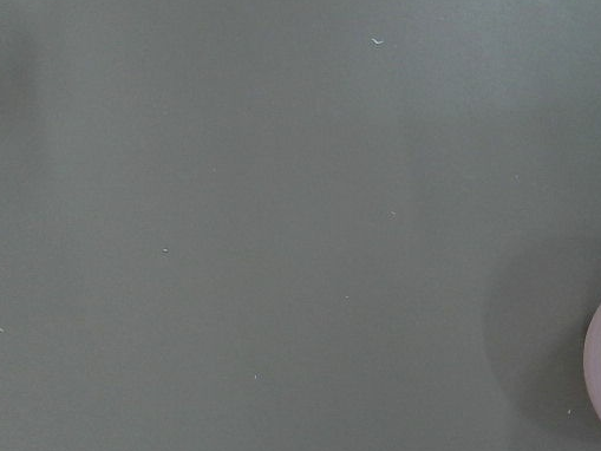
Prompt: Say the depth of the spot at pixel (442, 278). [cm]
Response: About 35.1 cm.

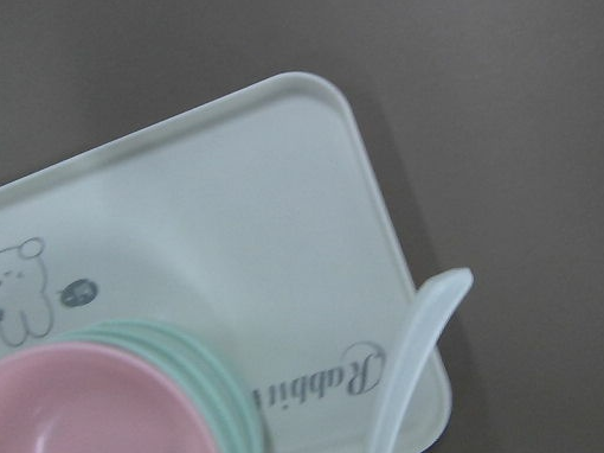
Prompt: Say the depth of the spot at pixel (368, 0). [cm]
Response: About 30.5 cm.

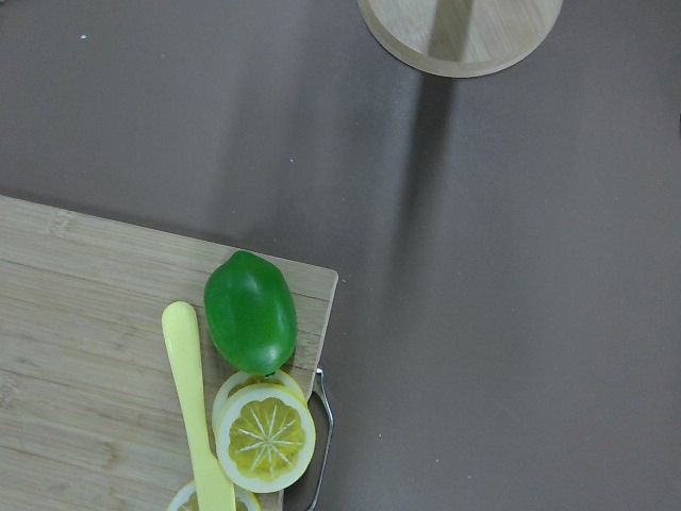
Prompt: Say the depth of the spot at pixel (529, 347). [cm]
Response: About 32.0 cm.

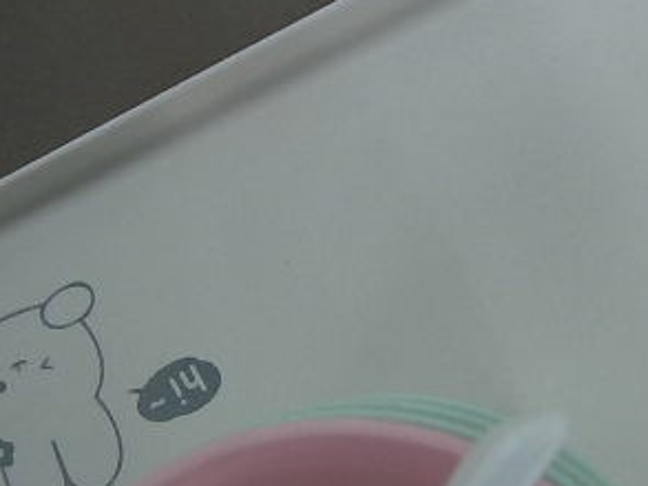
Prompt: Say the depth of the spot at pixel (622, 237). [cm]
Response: About 27.1 cm.

